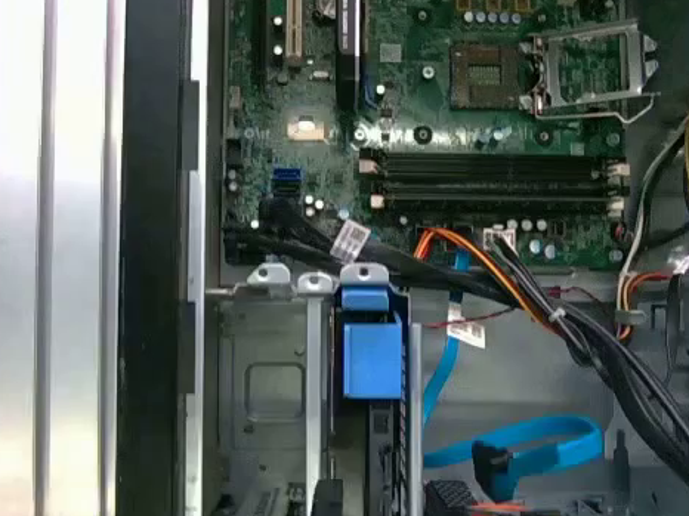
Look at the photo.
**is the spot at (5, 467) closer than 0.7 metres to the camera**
yep

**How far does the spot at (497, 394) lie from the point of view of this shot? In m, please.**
0.362

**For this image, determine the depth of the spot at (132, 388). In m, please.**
0.189

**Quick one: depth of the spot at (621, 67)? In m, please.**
0.338

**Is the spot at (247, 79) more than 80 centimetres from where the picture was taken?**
nope

